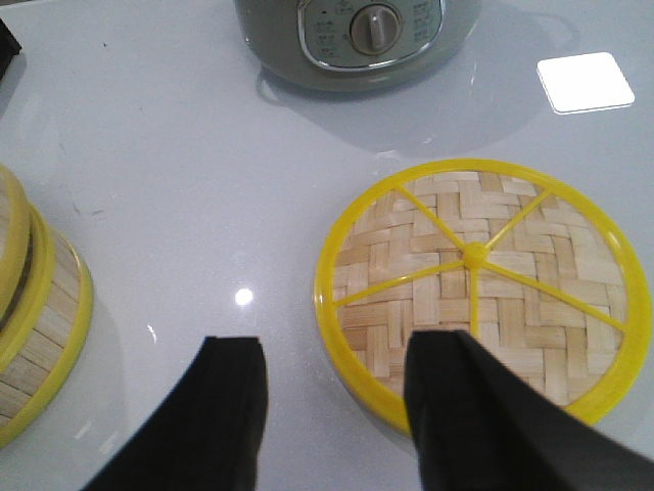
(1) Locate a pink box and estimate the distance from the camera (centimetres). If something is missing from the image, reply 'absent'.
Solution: absent
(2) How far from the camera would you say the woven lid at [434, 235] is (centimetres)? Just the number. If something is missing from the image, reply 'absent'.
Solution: 34.8
